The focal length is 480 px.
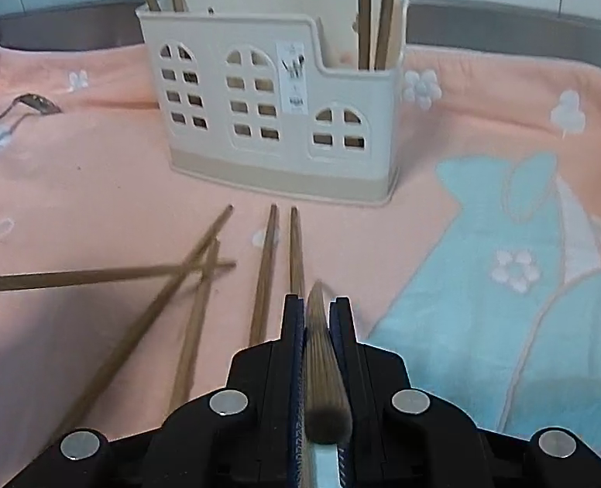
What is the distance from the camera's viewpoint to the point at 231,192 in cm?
37.3

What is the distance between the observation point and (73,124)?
0.471m

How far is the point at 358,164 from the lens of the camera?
1.089ft

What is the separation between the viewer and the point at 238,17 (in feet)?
0.906

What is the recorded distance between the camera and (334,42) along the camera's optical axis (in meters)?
0.327

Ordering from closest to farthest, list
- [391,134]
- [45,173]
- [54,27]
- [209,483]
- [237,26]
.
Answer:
[209,483] < [237,26] < [391,134] < [45,173] < [54,27]

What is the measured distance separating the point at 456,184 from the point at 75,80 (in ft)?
1.535

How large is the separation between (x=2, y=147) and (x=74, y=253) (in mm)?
226

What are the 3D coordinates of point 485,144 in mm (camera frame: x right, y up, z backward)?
(168, 88, -403)

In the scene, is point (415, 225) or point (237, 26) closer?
point (237, 26)

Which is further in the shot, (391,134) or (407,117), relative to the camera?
(407,117)

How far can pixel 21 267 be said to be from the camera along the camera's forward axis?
32.1 centimetres

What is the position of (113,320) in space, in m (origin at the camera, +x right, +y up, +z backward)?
(-0.118, -0.050, -0.284)

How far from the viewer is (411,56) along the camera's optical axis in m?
0.407

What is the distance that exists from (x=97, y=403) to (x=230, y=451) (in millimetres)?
205

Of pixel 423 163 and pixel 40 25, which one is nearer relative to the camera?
pixel 423 163

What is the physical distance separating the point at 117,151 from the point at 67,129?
0.090 m

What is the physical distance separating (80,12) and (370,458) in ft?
1.891

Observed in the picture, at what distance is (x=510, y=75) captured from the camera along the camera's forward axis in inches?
15.10

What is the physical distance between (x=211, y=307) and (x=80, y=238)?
0.437 feet

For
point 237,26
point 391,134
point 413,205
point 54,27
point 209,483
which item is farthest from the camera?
point 54,27

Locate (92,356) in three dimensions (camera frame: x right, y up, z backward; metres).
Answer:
(-0.125, -0.071, -0.265)

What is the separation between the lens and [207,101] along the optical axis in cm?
33.6
